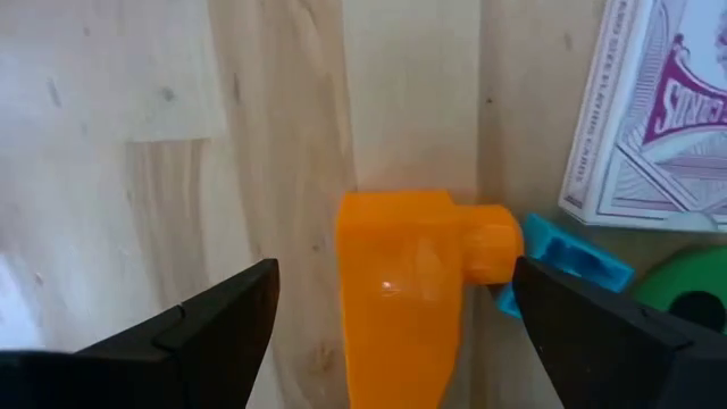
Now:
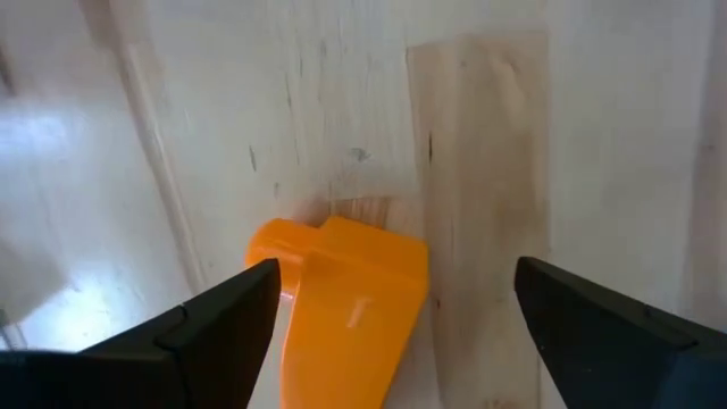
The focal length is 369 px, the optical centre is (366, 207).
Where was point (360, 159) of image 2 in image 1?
[168, 98]
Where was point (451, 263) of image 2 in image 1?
[267, 208]
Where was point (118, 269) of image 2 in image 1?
out of view
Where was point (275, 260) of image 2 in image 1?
on the gripper
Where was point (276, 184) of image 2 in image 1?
[84, 123]
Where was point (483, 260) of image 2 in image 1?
[297, 205]
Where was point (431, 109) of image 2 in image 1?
[233, 50]
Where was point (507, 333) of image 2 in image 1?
[326, 278]
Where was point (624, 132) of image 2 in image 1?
[414, 81]
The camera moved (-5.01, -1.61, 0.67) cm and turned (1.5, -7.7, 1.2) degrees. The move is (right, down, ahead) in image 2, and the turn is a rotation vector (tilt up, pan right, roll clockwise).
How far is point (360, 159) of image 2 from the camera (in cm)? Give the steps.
Match in image 1: (168, 98)
Lens distortion: small
Without the rotation = (168, 98) rotated by (-1.5, 7.7, -1.2) degrees = (227, 118)
Disparity in x = 227 - 360 = -133 px
Pixels from centre = 227 - 366 = -139 px
Depth = (focal length * move right - pixels from centre * move ahead) / disparity = (369 * (-5.01) - (-139) * 0.67) / (-133) = (-1848.69 - (-93.13)) / (-133) = -1755.56 / (-133) = 13.2 cm
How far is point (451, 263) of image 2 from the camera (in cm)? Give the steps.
Match in image 1: (267, 208)
Lens distortion: small
Without the rotation = (267, 208) rotated by (-1.5, 7.7, -1.2) degrees = (319, 219)
Disparity in x = 319 - 451 = -132 px
Pixels from centre = 319 - 366 = -47 px
Depth = (focal length * move right - pixels from centre * move ahead) / disparity = (369 * (-5.01) - (-47) * 0.67) / (-132) = (-1848.69 - (-31.49)) / (-132) = -1817.2 / (-132) = 13.8 cm
